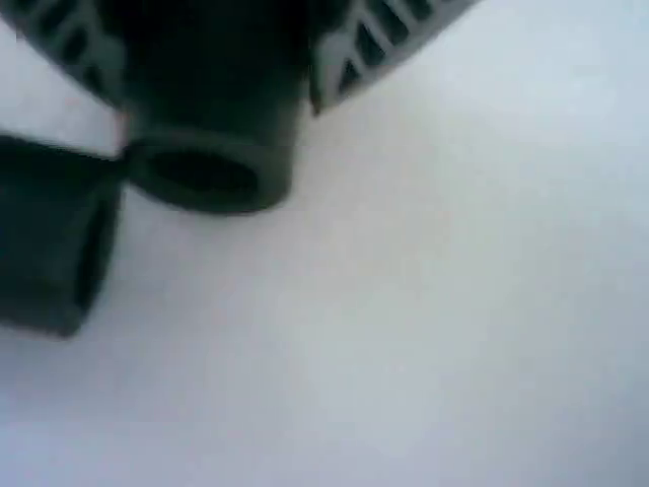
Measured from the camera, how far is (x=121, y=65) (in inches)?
3.26

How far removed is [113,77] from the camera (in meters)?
0.085

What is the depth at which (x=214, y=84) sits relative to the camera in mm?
79

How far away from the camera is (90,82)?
0.285 feet

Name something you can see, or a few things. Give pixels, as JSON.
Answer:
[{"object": "dark sleeve", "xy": [204, 167]}]

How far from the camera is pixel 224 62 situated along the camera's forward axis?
0.079 m

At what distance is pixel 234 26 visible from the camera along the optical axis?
0.259ft
